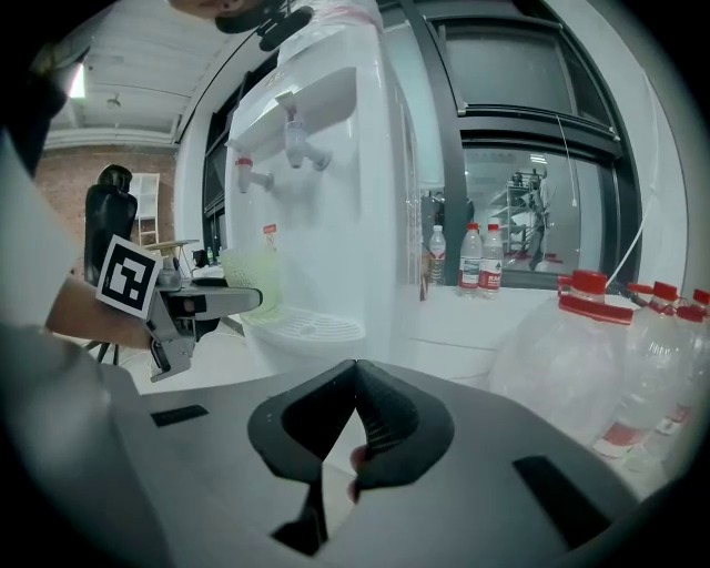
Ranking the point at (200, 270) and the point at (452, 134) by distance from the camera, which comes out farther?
the point at (200, 270)
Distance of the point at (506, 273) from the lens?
22.6 inches
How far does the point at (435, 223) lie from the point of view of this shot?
26.4 inches
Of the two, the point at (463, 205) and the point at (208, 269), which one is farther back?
the point at (208, 269)
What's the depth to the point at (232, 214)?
9.6 inches
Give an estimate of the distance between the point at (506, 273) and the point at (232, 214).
36.1 inches
